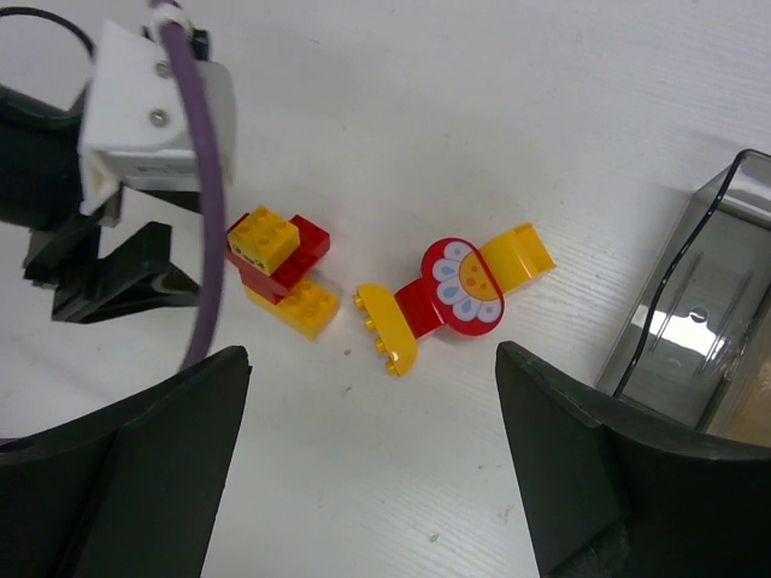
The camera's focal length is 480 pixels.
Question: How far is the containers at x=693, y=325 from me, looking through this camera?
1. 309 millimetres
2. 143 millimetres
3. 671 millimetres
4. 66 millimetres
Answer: 1.

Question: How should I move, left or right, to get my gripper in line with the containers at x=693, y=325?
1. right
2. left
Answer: 1.

